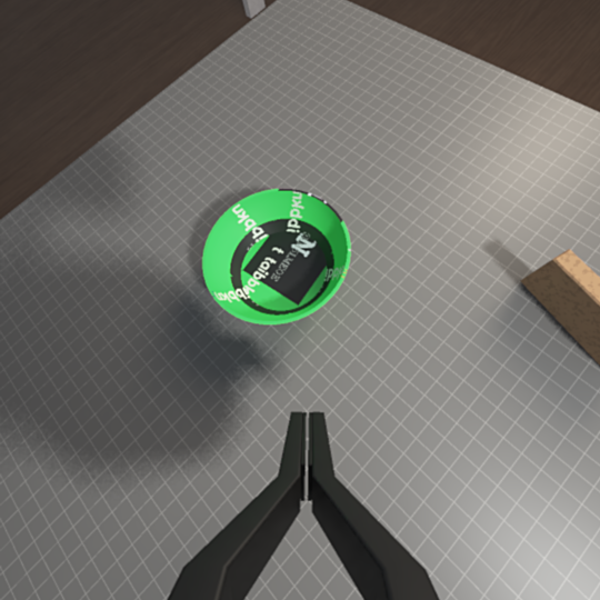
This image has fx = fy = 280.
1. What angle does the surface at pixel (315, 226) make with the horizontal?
57 deg
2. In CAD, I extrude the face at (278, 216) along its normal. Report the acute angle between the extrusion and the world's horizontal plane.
32 deg
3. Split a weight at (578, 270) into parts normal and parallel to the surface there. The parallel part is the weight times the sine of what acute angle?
1 deg
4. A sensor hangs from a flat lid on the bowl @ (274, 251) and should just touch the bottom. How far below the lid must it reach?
2 centimetres
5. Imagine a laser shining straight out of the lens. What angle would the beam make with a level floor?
69 deg
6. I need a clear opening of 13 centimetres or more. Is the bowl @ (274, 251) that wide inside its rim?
No
